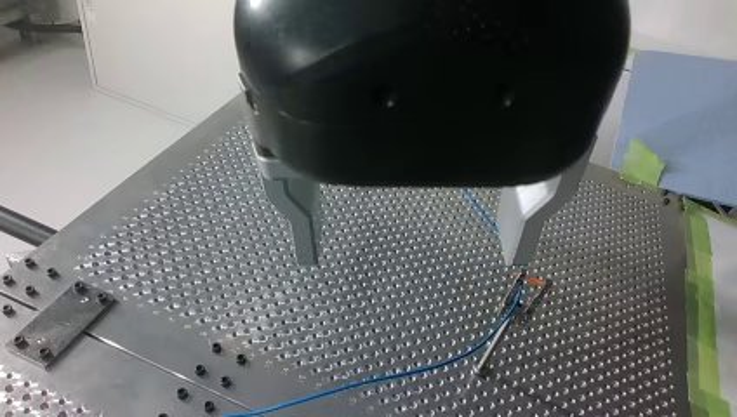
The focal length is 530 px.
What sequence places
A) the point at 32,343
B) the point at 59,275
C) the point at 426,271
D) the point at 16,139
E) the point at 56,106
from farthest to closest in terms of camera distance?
the point at 56,106 → the point at 16,139 → the point at 426,271 → the point at 59,275 → the point at 32,343

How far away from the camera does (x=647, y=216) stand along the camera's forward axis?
922 mm

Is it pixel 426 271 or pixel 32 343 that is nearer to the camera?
pixel 32 343

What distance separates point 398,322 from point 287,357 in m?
0.144

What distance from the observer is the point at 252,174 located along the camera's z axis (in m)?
0.798

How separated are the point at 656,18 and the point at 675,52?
0.099 meters

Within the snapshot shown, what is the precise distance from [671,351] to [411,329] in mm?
355

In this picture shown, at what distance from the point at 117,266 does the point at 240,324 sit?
0.546 feet

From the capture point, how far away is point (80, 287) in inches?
23.25

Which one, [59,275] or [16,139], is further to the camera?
[16,139]

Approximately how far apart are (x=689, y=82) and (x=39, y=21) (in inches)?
91.98

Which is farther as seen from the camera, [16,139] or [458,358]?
[16,139]

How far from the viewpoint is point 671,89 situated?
1.181 m

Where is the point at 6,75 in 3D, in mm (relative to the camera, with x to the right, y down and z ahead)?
(-1420, -576, 2032)

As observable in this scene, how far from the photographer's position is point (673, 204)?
96.7cm

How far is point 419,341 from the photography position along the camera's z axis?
0.633m

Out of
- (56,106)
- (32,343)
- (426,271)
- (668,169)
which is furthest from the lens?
(56,106)

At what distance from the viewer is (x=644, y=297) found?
30.17 inches

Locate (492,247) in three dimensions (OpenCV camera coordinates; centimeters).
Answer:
(17.5, 3.4, 78.2)

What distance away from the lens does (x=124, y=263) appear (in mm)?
633

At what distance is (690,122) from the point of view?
1.112 m

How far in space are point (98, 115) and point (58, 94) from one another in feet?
0.670

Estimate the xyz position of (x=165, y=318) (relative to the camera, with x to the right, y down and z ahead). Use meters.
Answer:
(-0.231, 0.104, 0.588)
